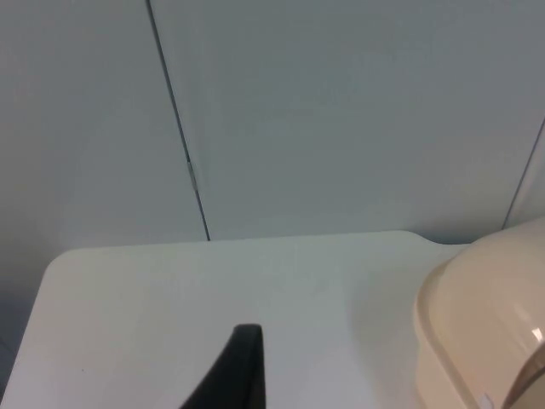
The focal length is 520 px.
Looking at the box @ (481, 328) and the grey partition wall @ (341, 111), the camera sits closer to the box.
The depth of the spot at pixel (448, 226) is twenty-eight inches.
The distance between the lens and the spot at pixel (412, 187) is twenty-six inches.
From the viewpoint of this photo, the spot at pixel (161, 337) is twenty-four inches away.
